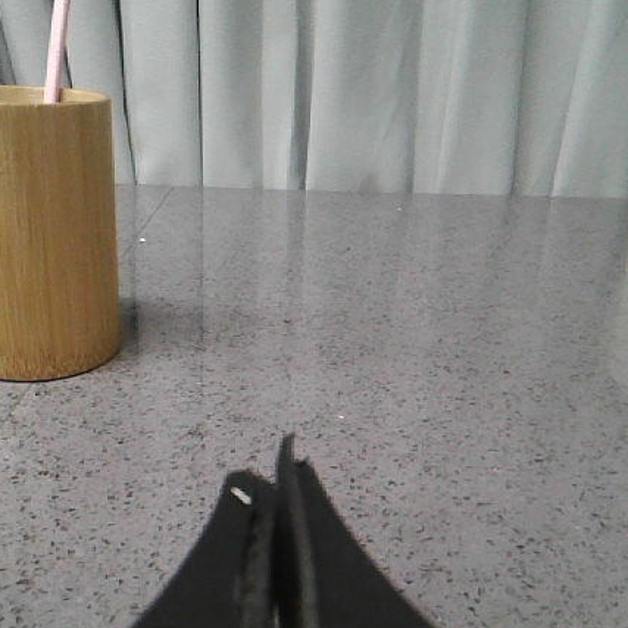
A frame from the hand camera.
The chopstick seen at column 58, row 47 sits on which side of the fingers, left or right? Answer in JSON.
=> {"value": "left"}
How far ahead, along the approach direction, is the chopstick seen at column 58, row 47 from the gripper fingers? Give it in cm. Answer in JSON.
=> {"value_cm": 28.6}
